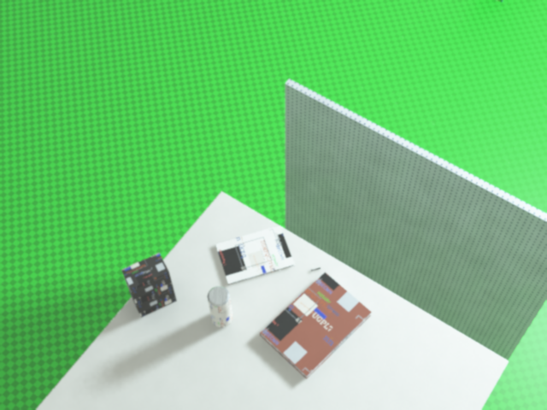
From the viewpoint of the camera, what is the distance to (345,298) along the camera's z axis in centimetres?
208.8

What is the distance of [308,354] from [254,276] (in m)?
0.259

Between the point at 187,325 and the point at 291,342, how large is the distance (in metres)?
0.264

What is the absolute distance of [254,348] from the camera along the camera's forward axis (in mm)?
2045

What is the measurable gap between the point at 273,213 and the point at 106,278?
26.79 inches

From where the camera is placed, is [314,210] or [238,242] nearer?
[238,242]

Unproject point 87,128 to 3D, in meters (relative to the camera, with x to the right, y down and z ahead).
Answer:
(-0.773, -0.318, 3.461)

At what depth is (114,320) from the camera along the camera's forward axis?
6.848 ft

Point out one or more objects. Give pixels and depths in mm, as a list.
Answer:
- can (220, 306): 1963 mm
- book (255, 254): 2169 mm

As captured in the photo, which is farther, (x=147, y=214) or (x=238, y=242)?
(x=147, y=214)

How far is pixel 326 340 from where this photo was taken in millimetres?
2031

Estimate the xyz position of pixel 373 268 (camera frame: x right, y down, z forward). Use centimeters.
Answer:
(33.9, 21.6, 283.1)

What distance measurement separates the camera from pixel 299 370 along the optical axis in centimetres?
200.5

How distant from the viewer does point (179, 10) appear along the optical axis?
3804 mm

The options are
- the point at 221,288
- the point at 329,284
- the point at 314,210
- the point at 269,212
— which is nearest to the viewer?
the point at 221,288

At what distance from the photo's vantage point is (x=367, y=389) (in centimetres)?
198.7

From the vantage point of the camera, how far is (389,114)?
3.482 metres

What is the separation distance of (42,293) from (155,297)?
1176mm
